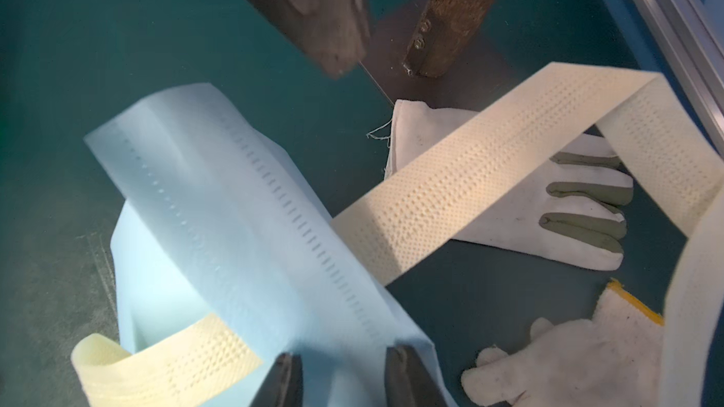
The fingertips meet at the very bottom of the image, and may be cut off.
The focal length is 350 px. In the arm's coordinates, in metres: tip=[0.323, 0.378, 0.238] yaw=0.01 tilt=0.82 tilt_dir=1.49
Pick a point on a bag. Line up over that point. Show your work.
Bag: at (290, 275)
Going straight down, the gripper lands at: (339, 375)
Error right in the image ≈ -0.014 m
Error up in the image ≈ 0.023 m
Image right, in the arm's axes = (cos(yaw), sin(yaw)) = (cos(0.01), sin(0.01)) = (1.000, 0.010)
Image up, in the arm's axes = (-sin(yaw), cos(yaw)) = (-0.010, 1.000)
Move = error right × image right + error up × image up = -0.014 × (1.000, 0.010) + 0.023 × (-0.010, 1.000) = (-0.014, 0.023) m
Target = tip + move = (0.323, 0.378) + (-0.014, 0.023) = (0.309, 0.401) m
Length of the move = √((-0.014)² + 0.023²) = 0.027 m
Lined up before the move (within 0.02 m)? 0.027 ≥ 0.02, so no
